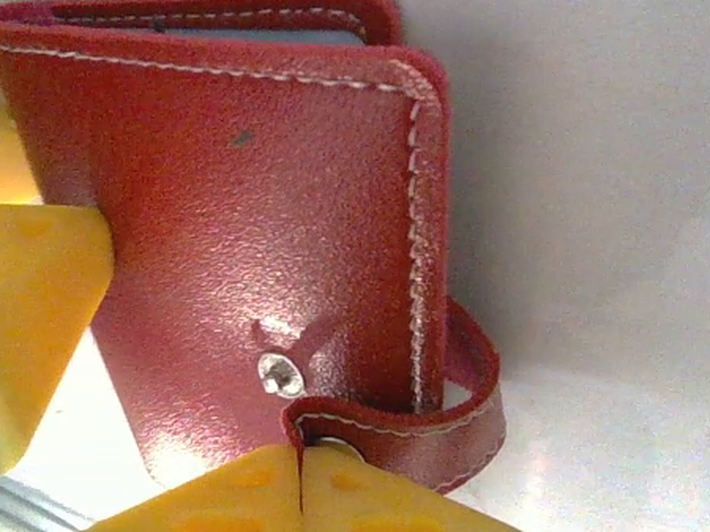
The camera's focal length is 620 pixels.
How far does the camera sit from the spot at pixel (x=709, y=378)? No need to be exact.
9cm, roughly.
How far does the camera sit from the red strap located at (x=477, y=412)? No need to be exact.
9cm, roughly.
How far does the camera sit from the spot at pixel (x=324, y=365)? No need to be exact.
9cm, roughly.
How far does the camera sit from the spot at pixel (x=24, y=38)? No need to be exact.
8cm, roughly.
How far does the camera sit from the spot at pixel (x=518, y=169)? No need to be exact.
8cm, roughly.
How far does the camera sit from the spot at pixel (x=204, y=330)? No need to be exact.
10cm, roughly.
